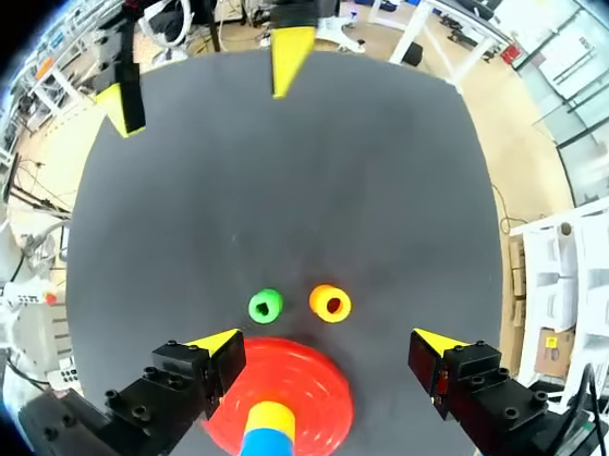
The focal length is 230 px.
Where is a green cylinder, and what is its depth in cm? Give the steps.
Position in the image: (267, 303)
Edges: (254, 294), (277, 317)
Span in pixels = sqrt((277 - 254)^2 + (317 - 294)^2) = 33 px
Actual span ≈ 2.5 cm
Depth = focal length * actual span / span in pixels = 230 * 2.5 / 33 = 17.4 cm
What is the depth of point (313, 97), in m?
0.263
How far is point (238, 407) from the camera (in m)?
0.178
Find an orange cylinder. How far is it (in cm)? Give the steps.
Position in the image: (330, 303)
Edges: (322, 318), (337, 289)
Span in pixels = sqrt((337 - 322)^2 + (318 - 289)^2) = 33 px
Actual span ≈ 2.7 cm
Depth = focal length * actual span / span in pixels = 230 * 2.7 / 33 = 18.8 cm
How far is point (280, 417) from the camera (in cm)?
16.7
